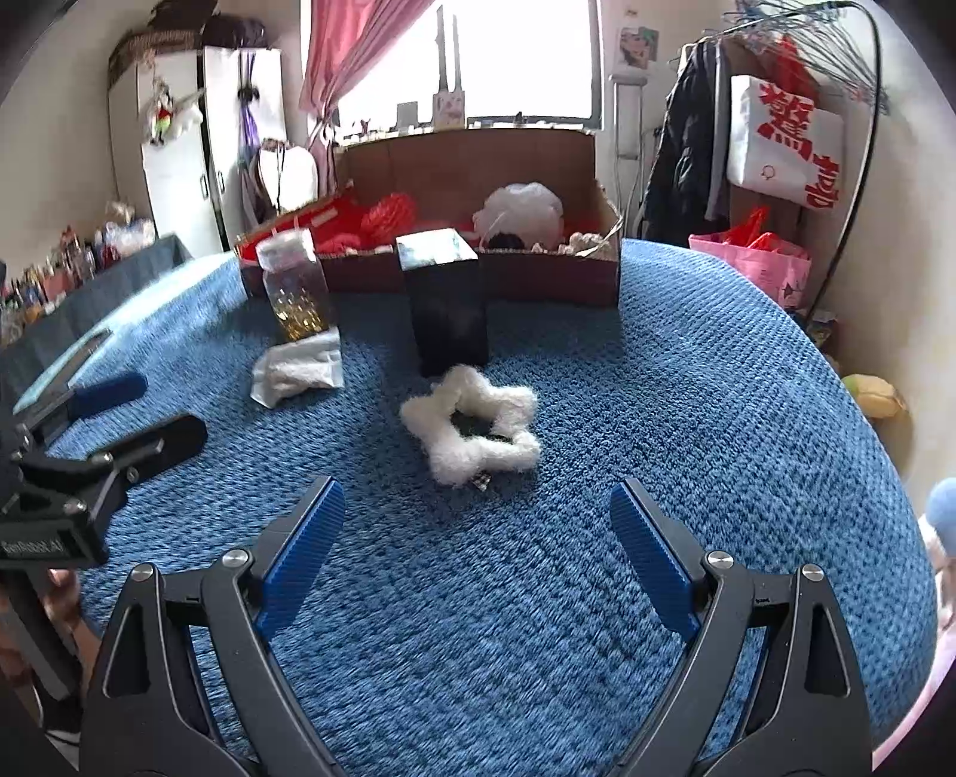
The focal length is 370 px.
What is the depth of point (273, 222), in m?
0.350
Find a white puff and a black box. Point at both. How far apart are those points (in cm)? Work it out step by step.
White puff: at (456, 457), depth ≈ 14.6 cm
Black box: at (440, 265), depth ≈ 17.9 cm
Difference in the image plane ≈ 8.9 cm
Depth difference = 17.9 - 14.6 = 3.3 cm
Straight-line distance = √(difference in the image plane² + depth difference²) = √(8.9² + 3.3²) = 9.5 cm
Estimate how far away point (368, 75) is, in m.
1.488
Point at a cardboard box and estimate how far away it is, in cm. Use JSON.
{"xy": [449, 171], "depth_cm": 45.6}
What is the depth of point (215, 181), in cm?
131.0
